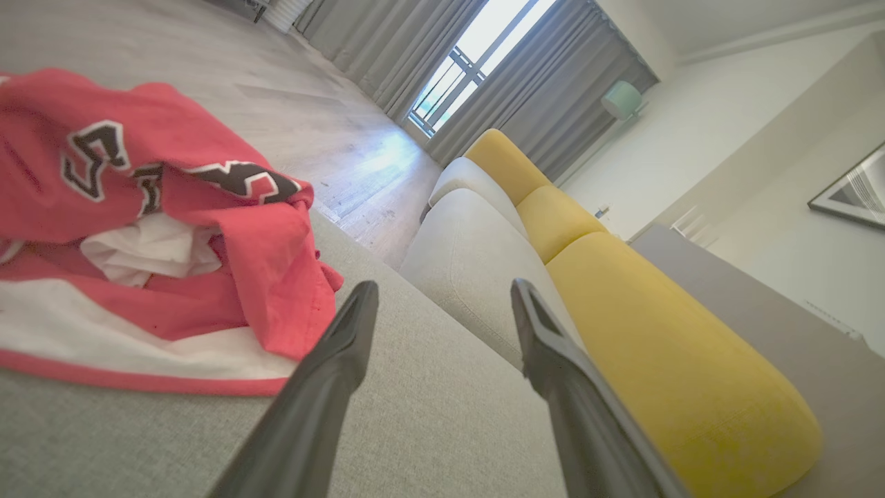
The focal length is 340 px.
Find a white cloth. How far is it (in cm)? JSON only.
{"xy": [157, 246], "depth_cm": 18.0}
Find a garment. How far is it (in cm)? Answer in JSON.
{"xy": [115, 156], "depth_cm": 15.2}
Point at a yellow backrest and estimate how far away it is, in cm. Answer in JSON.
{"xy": [723, 416], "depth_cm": 67.5}
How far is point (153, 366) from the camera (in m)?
0.160
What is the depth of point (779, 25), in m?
2.000
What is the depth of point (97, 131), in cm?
14.5
